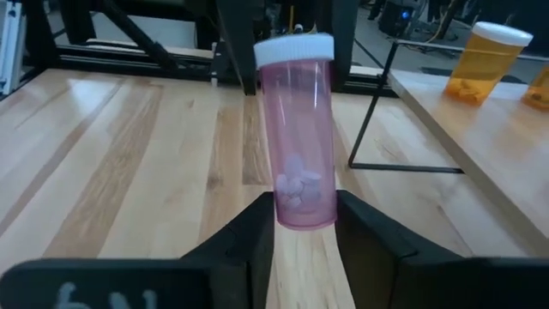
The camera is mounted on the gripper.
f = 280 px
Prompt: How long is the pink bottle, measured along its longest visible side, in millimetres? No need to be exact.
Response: 64 mm

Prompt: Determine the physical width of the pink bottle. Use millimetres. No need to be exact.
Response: 23 mm

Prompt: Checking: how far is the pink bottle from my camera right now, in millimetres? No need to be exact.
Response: 88 mm

